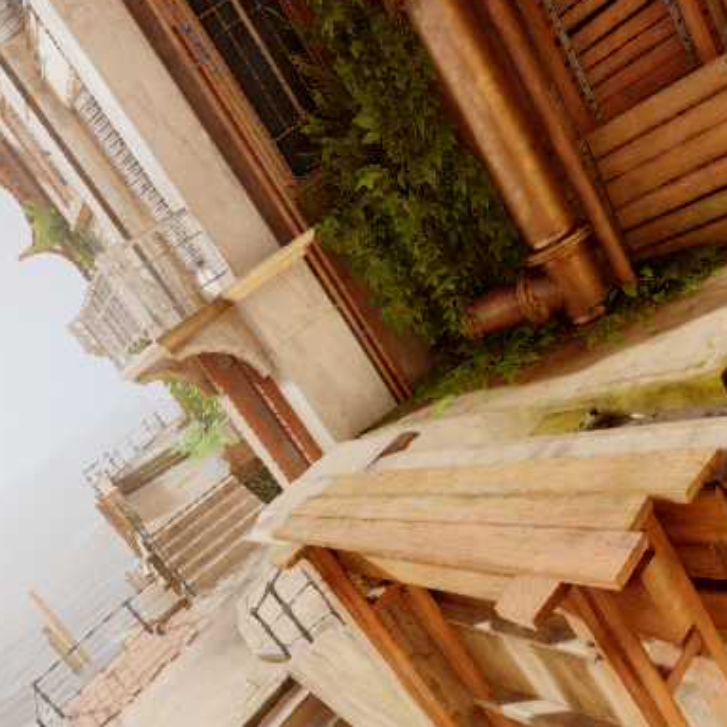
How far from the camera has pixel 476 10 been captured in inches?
271

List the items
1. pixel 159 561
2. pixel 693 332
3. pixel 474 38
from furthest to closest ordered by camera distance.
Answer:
1. pixel 159 561
2. pixel 474 38
3. pixel 693 332

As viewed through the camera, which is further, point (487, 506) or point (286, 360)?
point (286, 360)

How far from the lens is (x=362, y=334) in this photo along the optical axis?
25.8ft

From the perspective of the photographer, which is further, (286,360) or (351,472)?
(286,360)

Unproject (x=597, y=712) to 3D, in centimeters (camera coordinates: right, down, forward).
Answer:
(128, 192, 315)

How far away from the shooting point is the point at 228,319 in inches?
304

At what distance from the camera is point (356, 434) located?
8.01 metres

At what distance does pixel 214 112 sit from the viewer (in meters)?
7.52

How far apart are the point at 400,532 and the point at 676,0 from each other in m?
5.54

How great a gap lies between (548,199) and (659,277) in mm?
1350

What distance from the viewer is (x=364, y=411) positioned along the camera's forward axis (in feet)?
26.3

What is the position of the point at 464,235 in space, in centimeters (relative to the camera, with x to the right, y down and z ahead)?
(118, -145, 766)

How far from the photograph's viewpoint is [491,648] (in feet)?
11.7

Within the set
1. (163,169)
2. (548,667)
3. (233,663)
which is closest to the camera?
(548,667)

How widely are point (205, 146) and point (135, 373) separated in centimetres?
349

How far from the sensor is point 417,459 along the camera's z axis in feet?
10.9

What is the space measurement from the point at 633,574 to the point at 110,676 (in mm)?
12324

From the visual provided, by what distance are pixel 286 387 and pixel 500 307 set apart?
9.41ft

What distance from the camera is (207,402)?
2151 cm

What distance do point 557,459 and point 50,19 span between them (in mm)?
7772

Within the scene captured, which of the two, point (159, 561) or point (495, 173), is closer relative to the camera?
point (495, 173)

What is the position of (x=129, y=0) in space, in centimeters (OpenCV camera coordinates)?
(-267, -400, 740)
